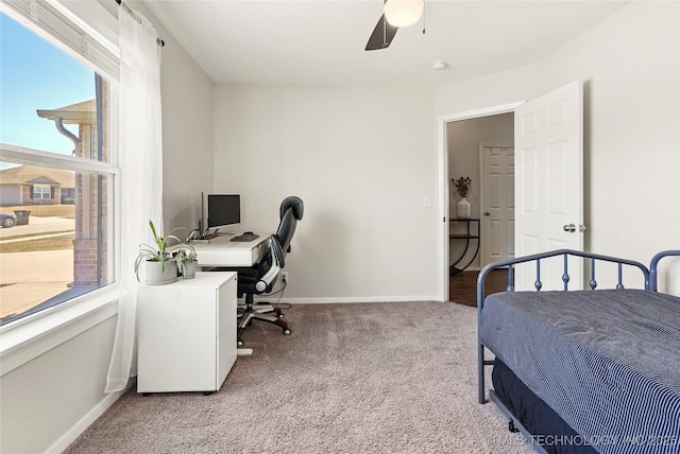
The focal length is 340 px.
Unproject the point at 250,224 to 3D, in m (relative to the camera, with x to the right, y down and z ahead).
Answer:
(-0.98, -0.03, 3.76)

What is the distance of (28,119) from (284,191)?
243 cm

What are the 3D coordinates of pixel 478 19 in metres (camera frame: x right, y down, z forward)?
(0.98, -1.46, 2.42)

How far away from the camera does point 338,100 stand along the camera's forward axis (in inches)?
147

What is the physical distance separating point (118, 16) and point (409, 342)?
2.84 metres

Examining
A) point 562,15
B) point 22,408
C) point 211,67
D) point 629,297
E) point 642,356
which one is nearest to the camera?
point 642,356

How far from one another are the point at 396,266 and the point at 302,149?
1.67m

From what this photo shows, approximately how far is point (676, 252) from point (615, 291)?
414mm

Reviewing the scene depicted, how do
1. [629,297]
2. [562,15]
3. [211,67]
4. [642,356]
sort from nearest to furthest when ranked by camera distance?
[642,356] < [629,297] < [562,15] < [211,67]

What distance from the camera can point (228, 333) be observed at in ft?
7.04

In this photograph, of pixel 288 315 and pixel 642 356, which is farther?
pixel 288 315

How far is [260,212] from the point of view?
3.76 m

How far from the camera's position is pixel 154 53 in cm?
214

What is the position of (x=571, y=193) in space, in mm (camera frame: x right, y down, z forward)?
(1742, -252, 2592)

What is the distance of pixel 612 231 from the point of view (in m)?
2.41

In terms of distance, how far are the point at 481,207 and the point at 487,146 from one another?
98 cm

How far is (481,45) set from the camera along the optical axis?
281 centimetres

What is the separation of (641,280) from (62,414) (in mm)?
3225

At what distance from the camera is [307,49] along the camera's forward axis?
9.43ft

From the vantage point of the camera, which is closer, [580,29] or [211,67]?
[580,29]

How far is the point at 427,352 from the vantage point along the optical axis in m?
2.50

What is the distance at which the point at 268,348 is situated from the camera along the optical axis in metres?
2.57

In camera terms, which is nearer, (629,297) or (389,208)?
(629,297)
